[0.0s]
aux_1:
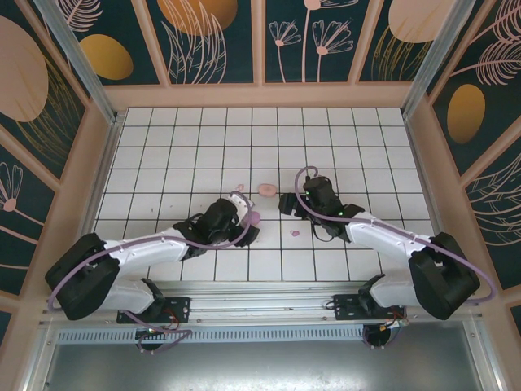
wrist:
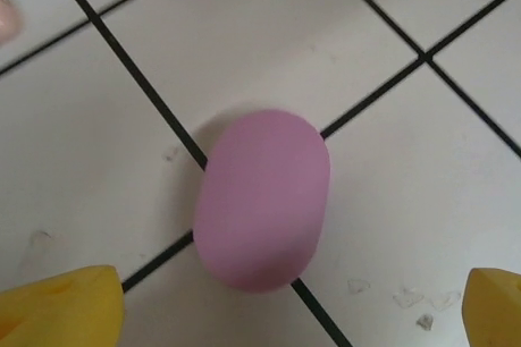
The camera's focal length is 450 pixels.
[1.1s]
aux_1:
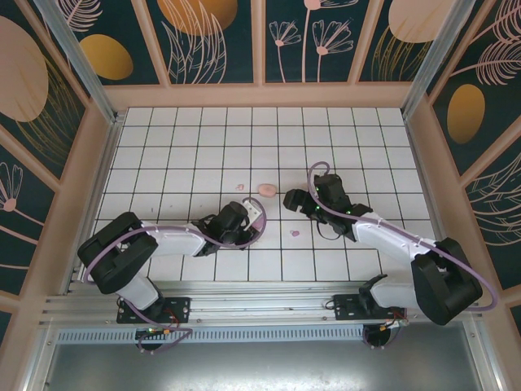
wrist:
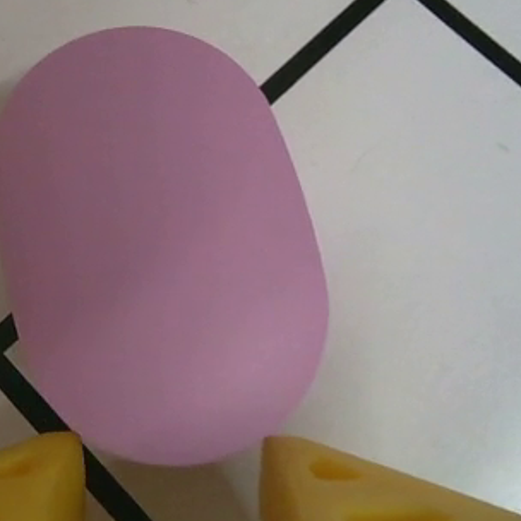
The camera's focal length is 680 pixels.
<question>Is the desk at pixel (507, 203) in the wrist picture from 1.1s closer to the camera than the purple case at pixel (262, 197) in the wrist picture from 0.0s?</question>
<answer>Yes</answer>
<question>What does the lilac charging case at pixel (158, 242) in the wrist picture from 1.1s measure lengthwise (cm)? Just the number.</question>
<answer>6.0</answer>
